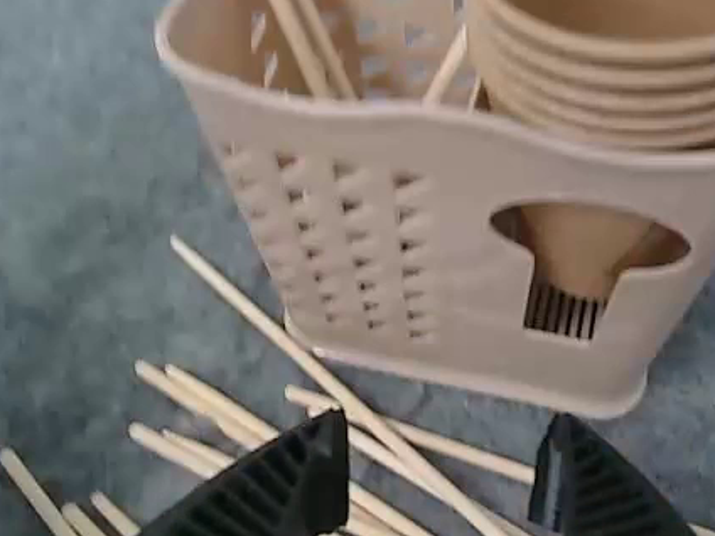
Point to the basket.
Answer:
(405, 236)

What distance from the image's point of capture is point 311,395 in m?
0.291

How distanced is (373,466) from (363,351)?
0.044 meters

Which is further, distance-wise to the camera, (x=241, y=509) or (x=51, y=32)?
(x=51, y=32)

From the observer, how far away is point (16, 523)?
0.280 metres

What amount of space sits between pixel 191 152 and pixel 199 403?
4.79 inches

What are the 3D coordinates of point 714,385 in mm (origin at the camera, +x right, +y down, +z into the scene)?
(132, 44, 276)

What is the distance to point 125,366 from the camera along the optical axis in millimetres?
306

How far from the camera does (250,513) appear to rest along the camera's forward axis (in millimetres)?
97

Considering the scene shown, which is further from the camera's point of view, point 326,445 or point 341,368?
point 341,368

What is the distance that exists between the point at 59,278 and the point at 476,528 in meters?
0.199

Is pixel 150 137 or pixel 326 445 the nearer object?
pixel 326 445

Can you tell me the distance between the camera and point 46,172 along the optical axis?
0.357 metres

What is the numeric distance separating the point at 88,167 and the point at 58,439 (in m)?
0.127

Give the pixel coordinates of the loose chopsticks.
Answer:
[378,509]

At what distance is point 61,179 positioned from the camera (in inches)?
13.92

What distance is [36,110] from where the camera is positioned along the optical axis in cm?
37.5

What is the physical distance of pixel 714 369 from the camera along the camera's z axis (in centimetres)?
27.8

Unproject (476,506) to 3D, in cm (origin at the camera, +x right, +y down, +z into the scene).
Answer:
(4.1, 8.3, 26.1)
